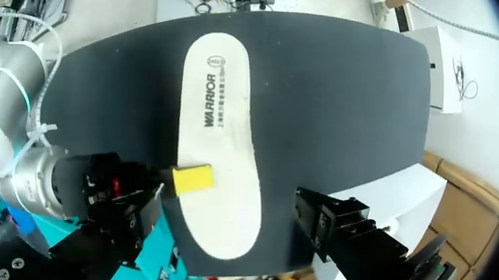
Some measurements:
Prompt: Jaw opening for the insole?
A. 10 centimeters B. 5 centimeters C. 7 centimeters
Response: C

